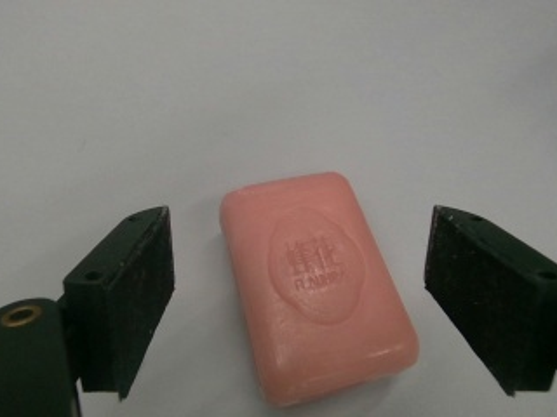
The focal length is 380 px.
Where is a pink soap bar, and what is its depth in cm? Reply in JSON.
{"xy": [333, 337], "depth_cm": 11.6}
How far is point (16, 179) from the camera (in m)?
0.17
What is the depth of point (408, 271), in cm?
15.8
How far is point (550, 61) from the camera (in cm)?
24.3
